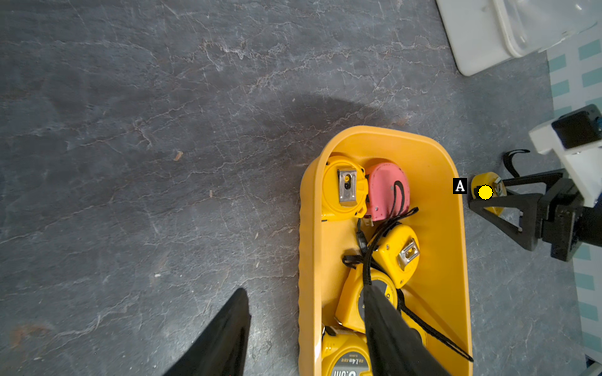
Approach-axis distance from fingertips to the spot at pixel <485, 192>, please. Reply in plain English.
Still 8.0 inches.
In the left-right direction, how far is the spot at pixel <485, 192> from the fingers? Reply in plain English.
It comes to 10.4 inches right.
